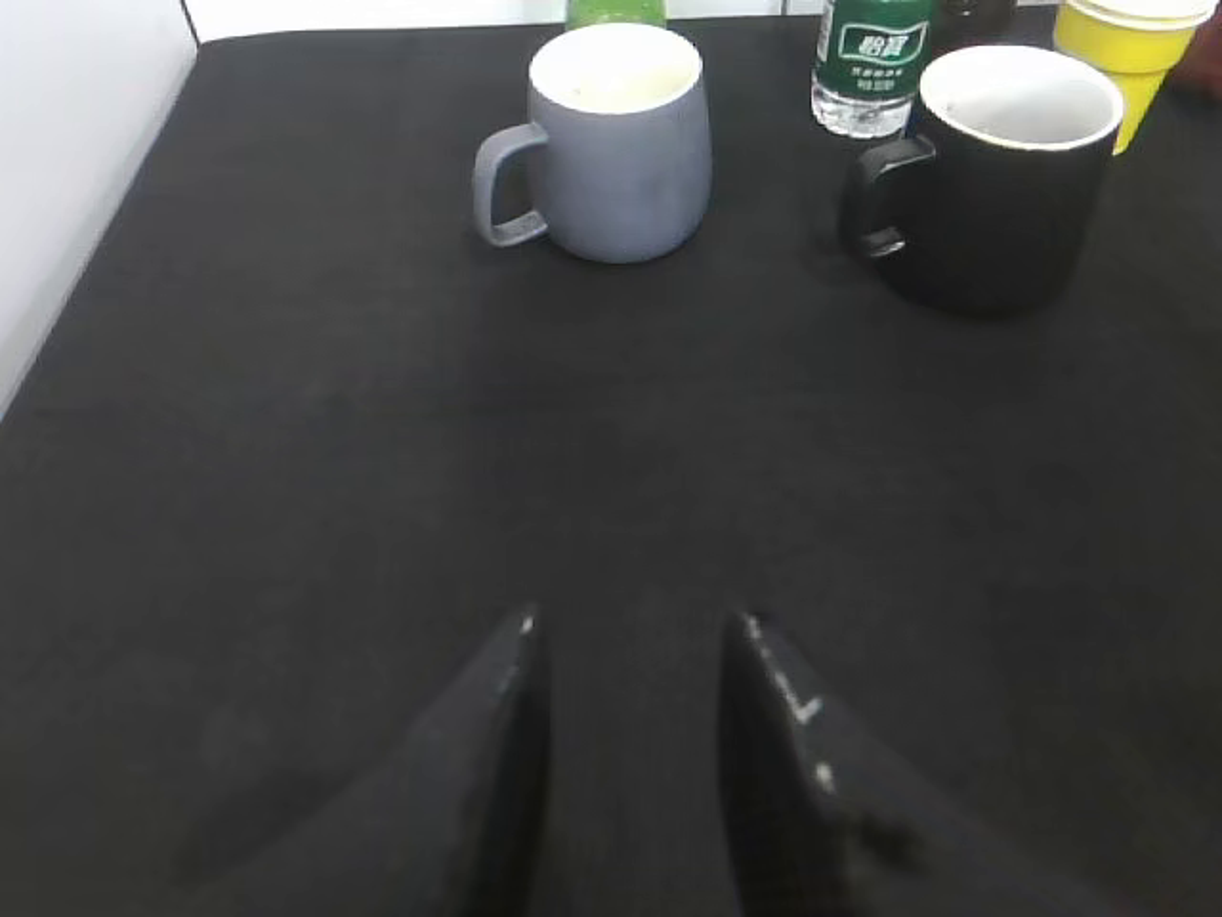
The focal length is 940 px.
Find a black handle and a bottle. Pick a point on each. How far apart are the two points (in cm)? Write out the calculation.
Black handle: at (867, 237), depth ≈ 42.4 cm
Bottle: at (871, 52), depth ≈ 49.1 cm
Gap in the image plane ≈ 11.1 cm
Depth gap = 49.1 - 42.4 = 6.7 cm
Distance = sqrt(gap in the image plane^2 + depth gap^2) = sqrt(11.1^2 + 6.7^2) = 13.0 cm
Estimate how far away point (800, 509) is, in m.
0.350
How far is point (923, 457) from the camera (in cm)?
36.5
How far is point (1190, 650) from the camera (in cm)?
30.7
